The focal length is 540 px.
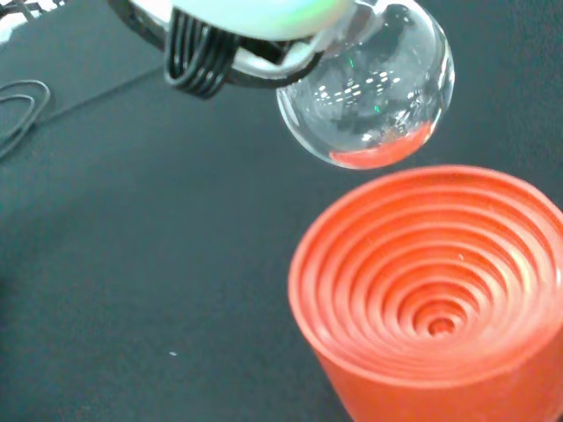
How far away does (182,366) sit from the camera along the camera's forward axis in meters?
0.264

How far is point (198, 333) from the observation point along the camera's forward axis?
10.81 inches

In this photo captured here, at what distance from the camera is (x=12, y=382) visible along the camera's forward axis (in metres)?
0.287

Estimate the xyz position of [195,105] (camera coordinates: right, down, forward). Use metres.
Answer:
(-0.068, -0.082, 0.417)

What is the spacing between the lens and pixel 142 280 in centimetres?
31.0

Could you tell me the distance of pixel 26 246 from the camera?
36.3cm

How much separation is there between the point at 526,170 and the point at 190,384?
0.641 ft

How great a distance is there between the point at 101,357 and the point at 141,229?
0.087 meters

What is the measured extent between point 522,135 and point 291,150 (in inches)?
5.35

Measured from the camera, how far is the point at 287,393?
0.239m

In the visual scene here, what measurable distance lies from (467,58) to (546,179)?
11.5cm

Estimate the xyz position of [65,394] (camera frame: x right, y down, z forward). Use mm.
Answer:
(-110, 92, 273)

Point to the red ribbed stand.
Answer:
[432,291]

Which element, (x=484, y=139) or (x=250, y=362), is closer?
(x=250, y=362)

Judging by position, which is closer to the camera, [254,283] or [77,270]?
[254,283]

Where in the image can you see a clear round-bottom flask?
[375, 93]

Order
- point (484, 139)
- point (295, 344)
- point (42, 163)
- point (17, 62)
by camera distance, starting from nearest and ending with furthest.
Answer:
point (295, 344)
point (484, 139)
point (42, 163)
point (17, 62)

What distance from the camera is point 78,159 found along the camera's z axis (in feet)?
1.367

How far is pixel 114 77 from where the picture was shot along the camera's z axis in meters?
0.494
